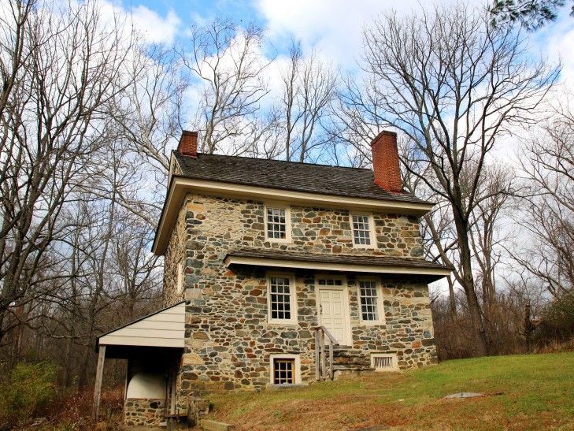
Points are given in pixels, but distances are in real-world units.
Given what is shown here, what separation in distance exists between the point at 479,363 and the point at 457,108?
10.6 metres

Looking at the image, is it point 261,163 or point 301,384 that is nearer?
point 301,384

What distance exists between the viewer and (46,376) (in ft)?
47.3

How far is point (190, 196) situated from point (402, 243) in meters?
7.12

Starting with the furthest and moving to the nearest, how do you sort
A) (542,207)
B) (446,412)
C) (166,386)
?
(542,207) > (166,386) > (446,412)

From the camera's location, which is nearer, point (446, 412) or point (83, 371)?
point (446, 412)

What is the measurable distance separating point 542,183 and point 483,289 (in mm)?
6909

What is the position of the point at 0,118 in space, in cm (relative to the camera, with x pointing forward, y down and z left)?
(1376, -263, 778)

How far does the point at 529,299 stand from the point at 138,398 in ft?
77.5

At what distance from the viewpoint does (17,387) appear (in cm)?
1349

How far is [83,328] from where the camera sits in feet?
86.5

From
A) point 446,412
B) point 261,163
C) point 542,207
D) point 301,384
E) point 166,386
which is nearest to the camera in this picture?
point 446,412

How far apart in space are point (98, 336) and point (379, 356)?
784 cm

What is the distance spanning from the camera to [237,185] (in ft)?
49.0

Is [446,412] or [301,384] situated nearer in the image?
[446,412]

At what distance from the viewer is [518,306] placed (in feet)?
89.5

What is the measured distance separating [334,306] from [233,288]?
10.2ft

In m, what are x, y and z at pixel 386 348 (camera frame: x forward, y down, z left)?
(15.01, 3.96, -2.96)

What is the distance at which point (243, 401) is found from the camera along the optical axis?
38.9 ft

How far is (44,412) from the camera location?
15.0 metres

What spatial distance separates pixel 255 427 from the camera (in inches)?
347

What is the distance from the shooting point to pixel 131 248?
29.2 m

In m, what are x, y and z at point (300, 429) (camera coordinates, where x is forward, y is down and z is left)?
(8.08, 3.42, -0.22)
